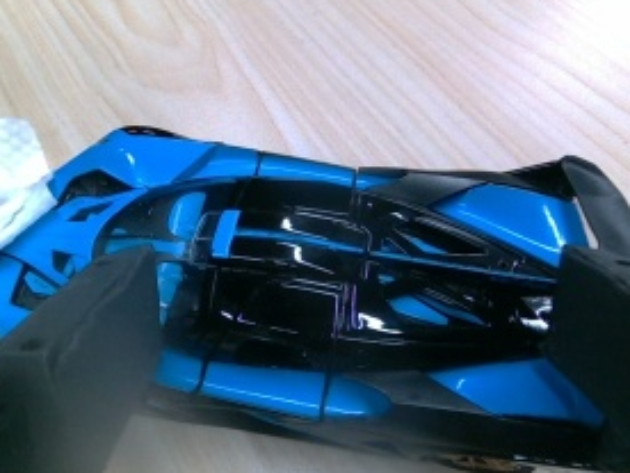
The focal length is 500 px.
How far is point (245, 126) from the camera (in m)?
0.165
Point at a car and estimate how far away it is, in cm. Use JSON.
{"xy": [354, 284], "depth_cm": 9.7}
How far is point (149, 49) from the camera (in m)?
0.185
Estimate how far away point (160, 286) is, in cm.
10.4
